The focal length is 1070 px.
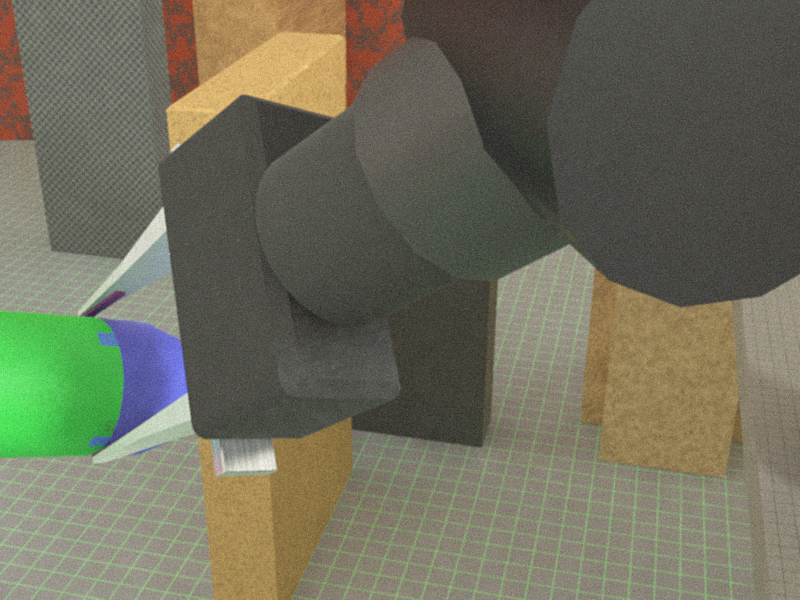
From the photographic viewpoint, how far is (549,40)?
8.56 inches

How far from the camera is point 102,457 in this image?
44.5 cm

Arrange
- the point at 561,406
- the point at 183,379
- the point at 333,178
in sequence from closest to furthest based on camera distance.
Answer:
the point at 333,178, the point at 183,379, the point at 561,406

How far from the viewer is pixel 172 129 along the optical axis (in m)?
1.28

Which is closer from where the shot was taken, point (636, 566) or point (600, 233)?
point (600, 233)

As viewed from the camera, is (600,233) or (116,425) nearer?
(600,233)

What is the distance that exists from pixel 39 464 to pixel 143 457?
189 millimetres

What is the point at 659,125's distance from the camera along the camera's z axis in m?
0.22

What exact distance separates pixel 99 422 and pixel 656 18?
0.31 metres

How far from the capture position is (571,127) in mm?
218

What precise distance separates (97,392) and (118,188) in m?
2.36

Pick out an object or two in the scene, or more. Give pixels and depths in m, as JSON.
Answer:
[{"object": "bottle", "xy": [81, 382], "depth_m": 0.431}]

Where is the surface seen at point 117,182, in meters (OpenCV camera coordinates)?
(-0.712, -0.296, 2.690)

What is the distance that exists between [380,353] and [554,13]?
16.2cm

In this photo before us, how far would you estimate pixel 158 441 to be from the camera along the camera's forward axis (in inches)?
16.82

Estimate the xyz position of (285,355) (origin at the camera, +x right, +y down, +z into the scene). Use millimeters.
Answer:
(-35, 17, 329)

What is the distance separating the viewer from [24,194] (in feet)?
10.50

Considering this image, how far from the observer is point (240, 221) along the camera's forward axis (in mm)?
349
